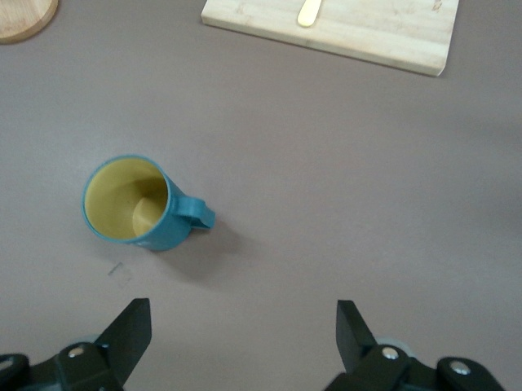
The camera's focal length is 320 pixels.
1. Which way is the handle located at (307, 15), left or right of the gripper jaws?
right
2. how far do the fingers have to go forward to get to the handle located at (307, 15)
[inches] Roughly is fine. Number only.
11
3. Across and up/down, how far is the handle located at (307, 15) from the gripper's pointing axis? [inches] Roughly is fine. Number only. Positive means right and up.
[3, 11]
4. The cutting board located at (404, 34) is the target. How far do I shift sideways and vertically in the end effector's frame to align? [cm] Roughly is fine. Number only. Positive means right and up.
[19, 25]
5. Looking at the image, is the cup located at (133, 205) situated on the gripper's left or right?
left
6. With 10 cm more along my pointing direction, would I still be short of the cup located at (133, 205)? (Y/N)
Y.
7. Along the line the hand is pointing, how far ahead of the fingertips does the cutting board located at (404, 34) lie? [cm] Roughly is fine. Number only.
27
